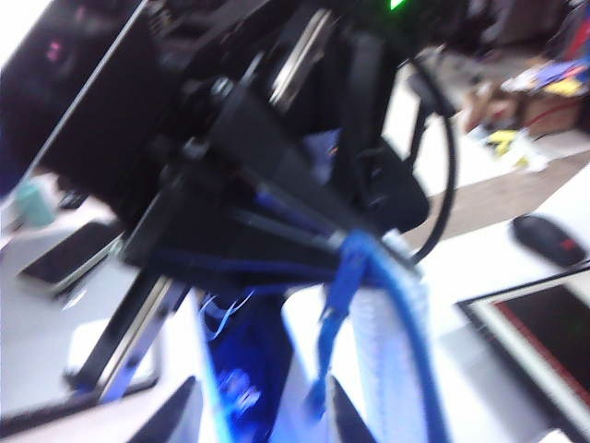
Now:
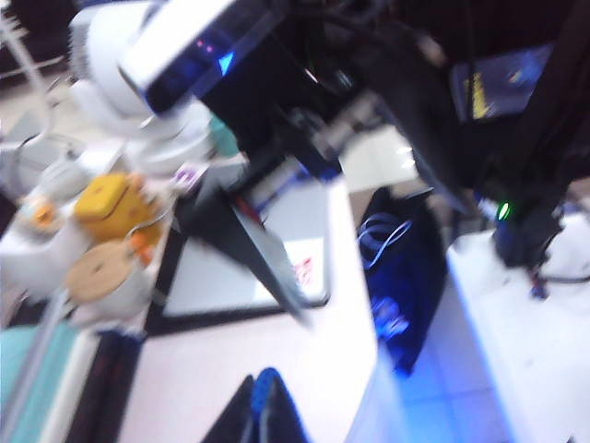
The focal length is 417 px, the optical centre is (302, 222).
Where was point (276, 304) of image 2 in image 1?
[88, 397]
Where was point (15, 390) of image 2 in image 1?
out of view
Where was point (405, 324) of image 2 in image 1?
[257, 394]
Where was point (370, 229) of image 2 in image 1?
[214, 298]
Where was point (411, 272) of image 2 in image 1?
[259, 338]
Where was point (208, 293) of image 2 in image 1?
[1, 393]
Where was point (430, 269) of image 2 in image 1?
[277, 333]
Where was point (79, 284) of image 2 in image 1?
out of view
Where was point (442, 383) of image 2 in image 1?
out of view
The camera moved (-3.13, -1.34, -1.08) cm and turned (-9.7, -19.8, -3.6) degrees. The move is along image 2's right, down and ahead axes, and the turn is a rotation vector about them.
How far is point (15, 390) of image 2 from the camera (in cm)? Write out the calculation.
Match in image 1: out of view, so can't triangulate
Estimated depth ~ 45.7 cm
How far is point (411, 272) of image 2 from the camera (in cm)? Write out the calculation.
Match in image 1: (259, 338)
Lens distortion: small
With the camera's turn undone = (259, 338) rotated by (9.7, 19.8, 3.6) degrees = (400, 267)
Parallax in x = 400 - 411 = -11 px
Pixels from centre = 400 - 302 = 98 px
Depth = (focal length * move right - pixels from centre * move ahead) / parallax = (417 * (-3.13) - 98 * (-1.08)) / (-11) = (-1305.21 - (-105.84)) / (-11) = -1199.37 / (-11) = 109.0 cm
